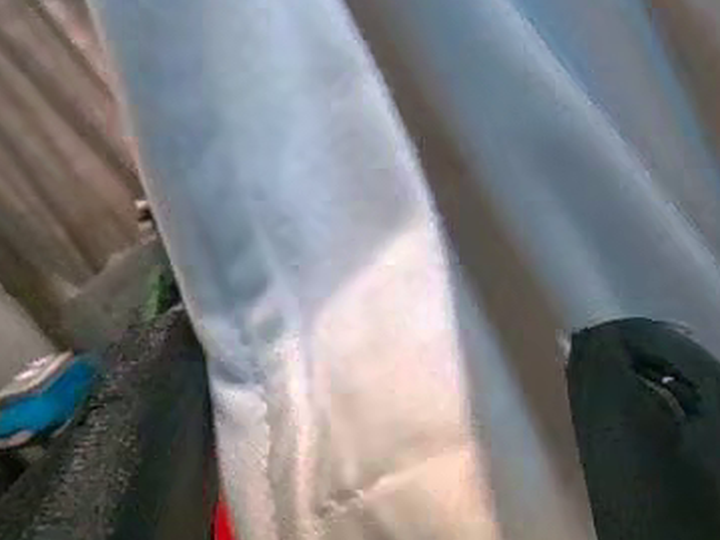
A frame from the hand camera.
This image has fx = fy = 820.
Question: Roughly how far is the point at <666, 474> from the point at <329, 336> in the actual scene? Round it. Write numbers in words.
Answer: four centimetres

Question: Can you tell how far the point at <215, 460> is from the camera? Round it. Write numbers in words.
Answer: nine centimetres

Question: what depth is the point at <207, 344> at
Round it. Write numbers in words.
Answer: nine centimetres

